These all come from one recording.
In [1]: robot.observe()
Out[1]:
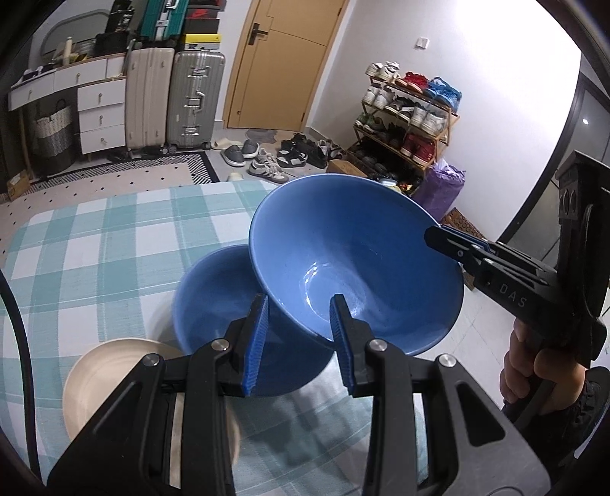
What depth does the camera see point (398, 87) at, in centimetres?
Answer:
About 123.1 cm.
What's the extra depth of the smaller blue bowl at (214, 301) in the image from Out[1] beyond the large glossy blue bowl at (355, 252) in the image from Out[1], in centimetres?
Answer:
I'd say 3.8 cm.
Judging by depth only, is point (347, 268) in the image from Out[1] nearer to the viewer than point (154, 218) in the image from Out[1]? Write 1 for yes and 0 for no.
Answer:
1
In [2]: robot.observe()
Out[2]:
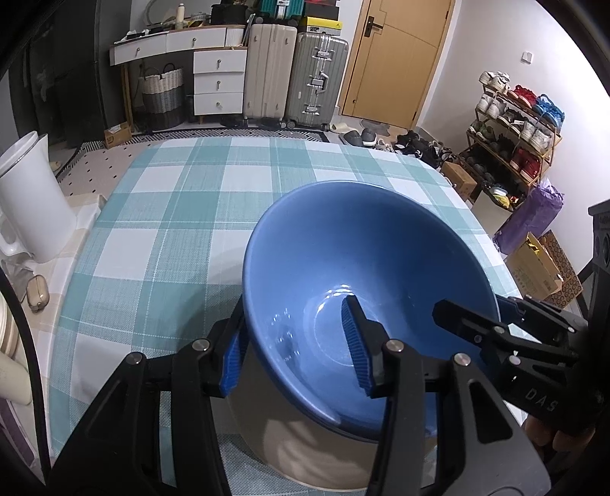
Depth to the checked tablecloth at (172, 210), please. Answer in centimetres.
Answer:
It's about 28.5 cm away.
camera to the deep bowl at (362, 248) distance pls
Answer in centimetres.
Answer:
19.3 cm, roughly.
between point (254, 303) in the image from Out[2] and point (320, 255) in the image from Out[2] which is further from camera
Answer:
The more distant is point (320, 255) in the image from Out[2].
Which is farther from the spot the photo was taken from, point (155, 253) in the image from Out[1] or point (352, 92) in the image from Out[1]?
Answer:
That would be point (352, 92) in the image from Out[1].
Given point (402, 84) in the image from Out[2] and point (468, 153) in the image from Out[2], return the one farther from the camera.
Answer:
Looks like point (402, 84) in the image from Out[2].
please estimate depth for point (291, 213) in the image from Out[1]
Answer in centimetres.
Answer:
Around 19.5 cm.
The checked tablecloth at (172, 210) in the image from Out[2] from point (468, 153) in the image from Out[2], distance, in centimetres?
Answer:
Roughly 197.3 cm.
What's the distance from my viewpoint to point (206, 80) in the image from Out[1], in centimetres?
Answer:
Roughly 118.4 cm from the viewpoint.
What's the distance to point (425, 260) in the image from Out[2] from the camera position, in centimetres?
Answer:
About 18.0 cm from the camera.
